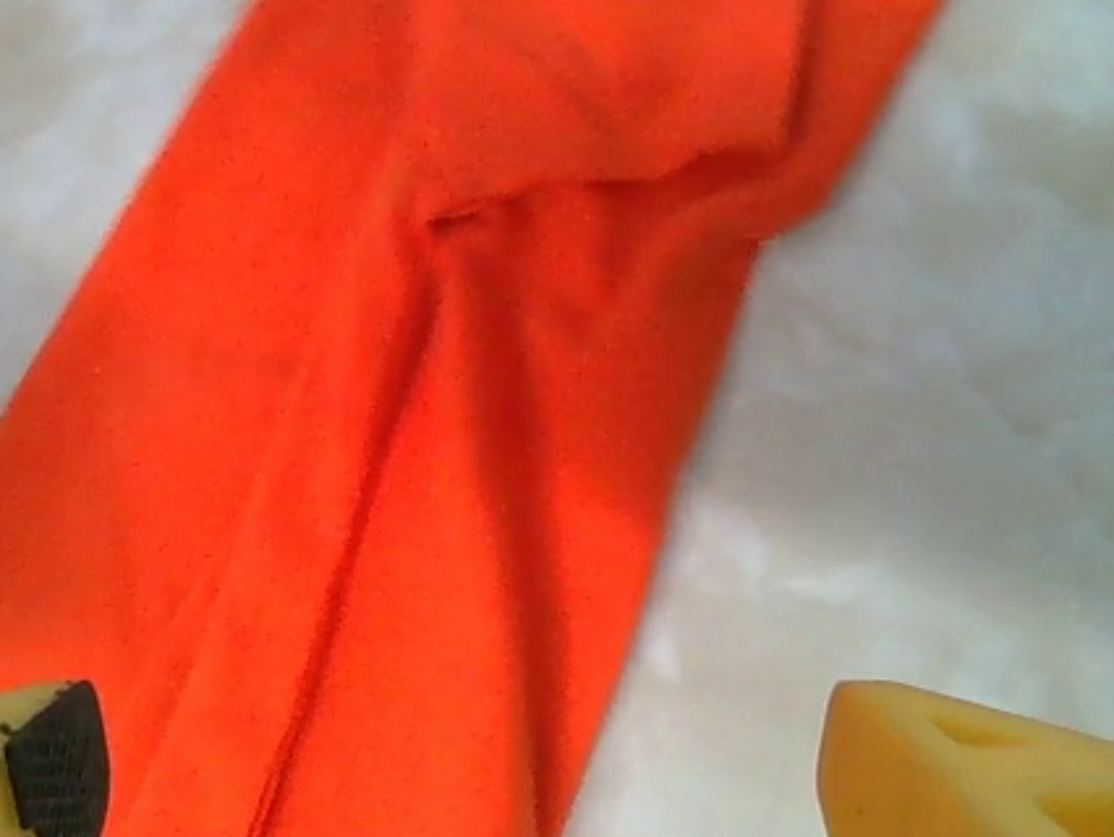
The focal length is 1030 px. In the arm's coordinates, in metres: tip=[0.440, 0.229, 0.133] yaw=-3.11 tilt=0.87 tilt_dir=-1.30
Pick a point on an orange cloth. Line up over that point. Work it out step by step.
Orange cloth: pixel (325, 477)
Spot straight below the gripper: (625, 752)
Error right in the picture ~ -0.059 m
Error up in the picture ~ 0.056 m
Picture right, in the arm's axes = (cos(yaw), sin(yaw)) = (cos(-3.11), sin(-3.11)) = (-1.000, -0.032)
Picture up, in the arm's axes = (-sin(yaw), cos(yaw)) = (0.032, -1.000)
Move = error right * picture right + error up * picture up = -0.059 * (-1.000, -0.032) + 0.056 * (0.032, -1.000) = (0.061, -0.054) m
Goal = tip + move = (0.440, 0.229) + (0.061, -0.054) = (0.501, 0.175) m
Distance to move = sqrt(0.061**2 + (-0.054)**2) = 0.081 m
Lined up to begin with (within 0.02 m)? 0.081 >= 0.02, so no
